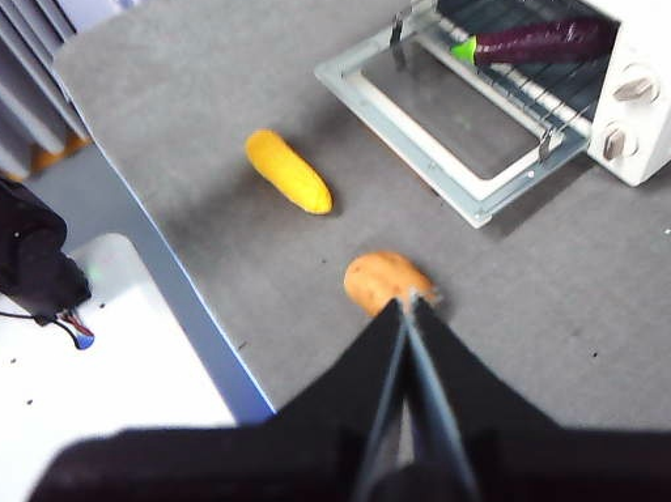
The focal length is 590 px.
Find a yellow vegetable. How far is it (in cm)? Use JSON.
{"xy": [281, 166], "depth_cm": 63.5}
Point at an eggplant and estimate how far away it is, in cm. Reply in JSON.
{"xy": [574, 39], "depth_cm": 59.4}
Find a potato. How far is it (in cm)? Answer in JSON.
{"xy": [379, 277], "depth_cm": 53.5}
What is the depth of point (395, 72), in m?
0.748
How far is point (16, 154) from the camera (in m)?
1.567
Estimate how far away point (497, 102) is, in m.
0.667
